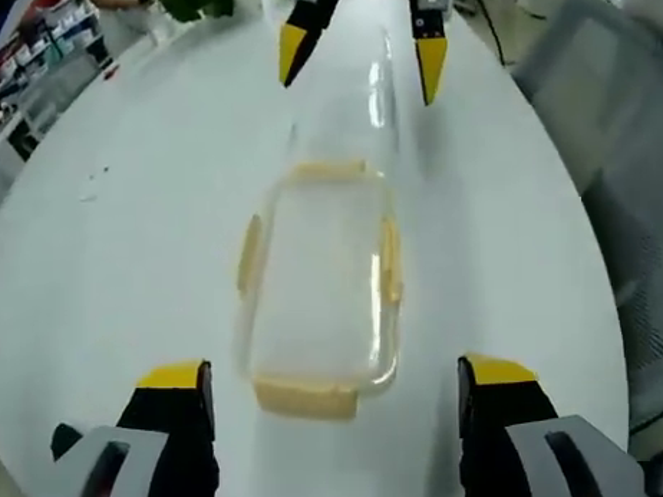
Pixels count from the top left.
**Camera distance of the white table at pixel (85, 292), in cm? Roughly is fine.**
Roughly 25 cm from the viewpoint.

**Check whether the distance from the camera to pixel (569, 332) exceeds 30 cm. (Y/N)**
N

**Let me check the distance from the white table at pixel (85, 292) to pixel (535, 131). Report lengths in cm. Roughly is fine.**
52 cm or so.

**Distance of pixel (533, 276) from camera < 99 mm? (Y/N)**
N

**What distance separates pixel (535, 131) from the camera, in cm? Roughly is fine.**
Around 26 cm.

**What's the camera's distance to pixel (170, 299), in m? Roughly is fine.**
Roughly 0.23 m.

